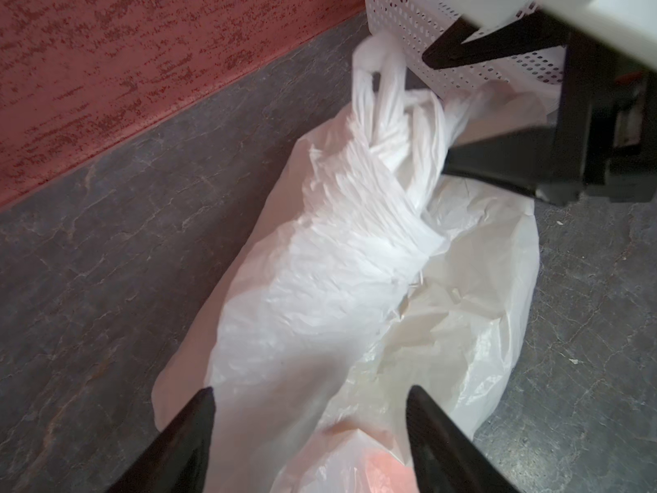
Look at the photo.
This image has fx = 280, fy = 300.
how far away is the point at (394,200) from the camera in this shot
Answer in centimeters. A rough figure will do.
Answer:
Roughly 10 centimeters.
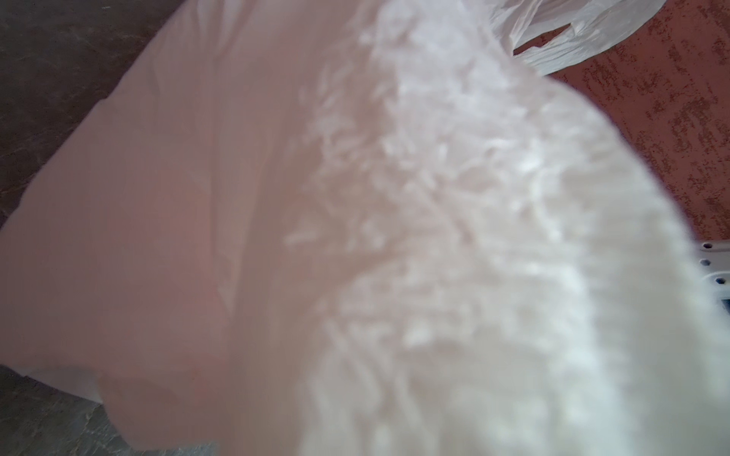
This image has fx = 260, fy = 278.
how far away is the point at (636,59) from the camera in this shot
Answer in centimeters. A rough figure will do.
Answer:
Roughly 44 centimeters.
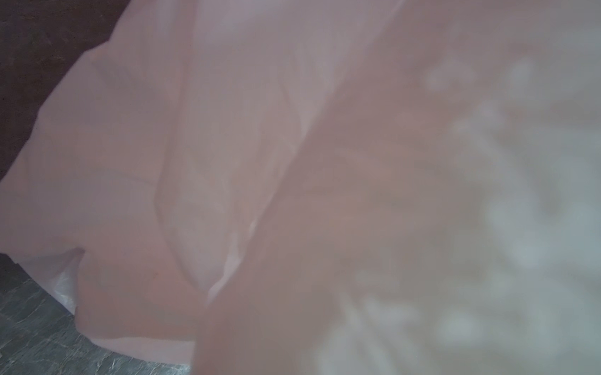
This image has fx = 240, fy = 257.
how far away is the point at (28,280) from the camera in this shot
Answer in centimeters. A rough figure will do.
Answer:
Roughly 17 centimeters.
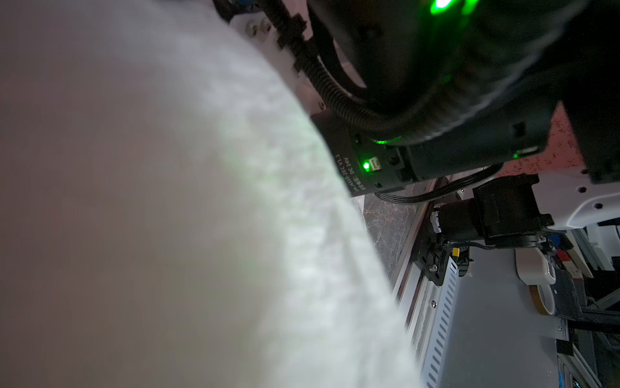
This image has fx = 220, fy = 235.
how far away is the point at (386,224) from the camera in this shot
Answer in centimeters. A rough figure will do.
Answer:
Roughly 33 centimeters.
